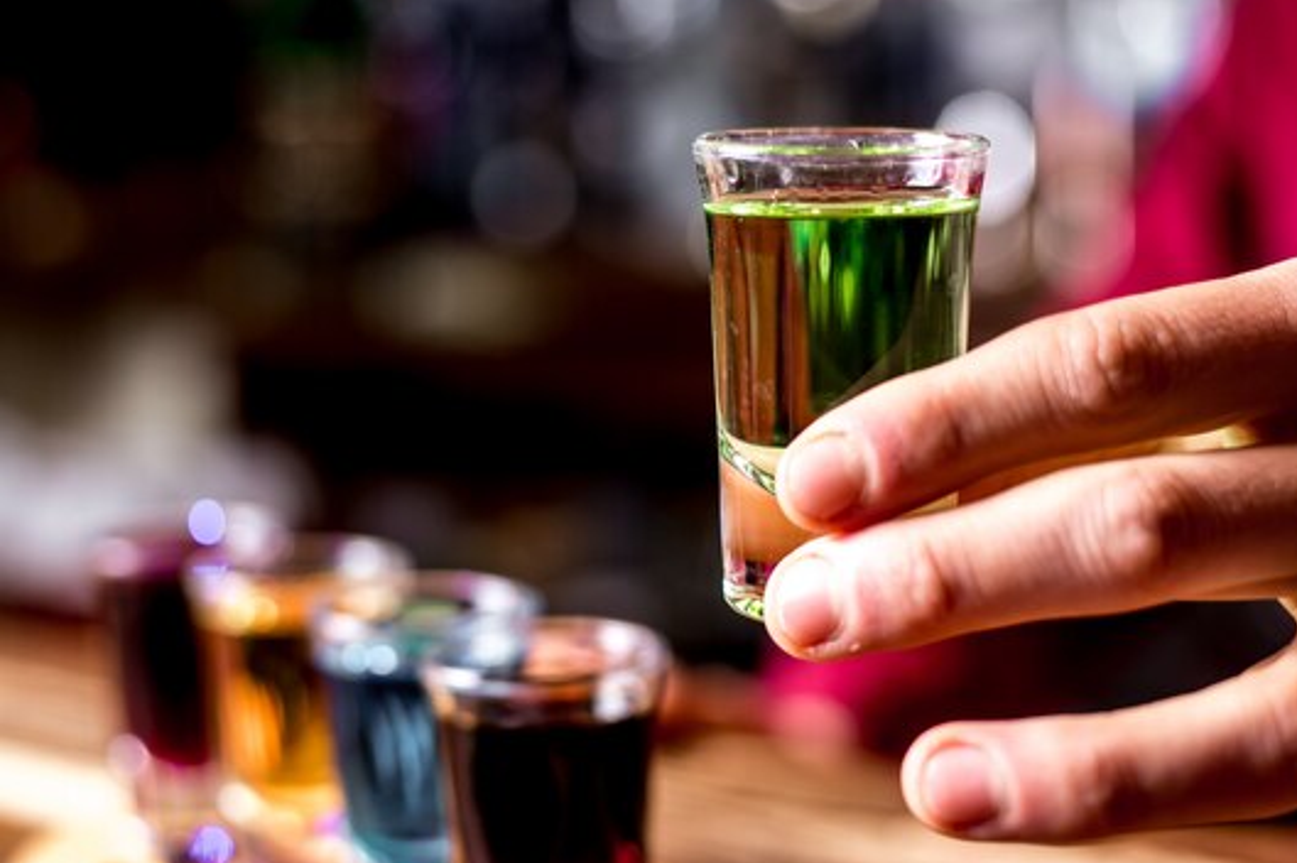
Q: Report the longest visible dimension of the clear glass shot glass at (822, 295). I need it in cm. Answer in JSON.
A: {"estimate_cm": 7}
Q: Quick check: width of the clear glass shot glass at (822, 295) in cm? Answer in JSON.
A: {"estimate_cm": 4}
Q: Tell me how far into the scene the clear glass shot glass at (822, 295) sits, measured from the camera. I need it in cm. Answer in JSON.
A: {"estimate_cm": 46}
Q: From the camera, how far is the blue shot at (400, 758) in cm? Answer in JSON.
A: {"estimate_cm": 61}
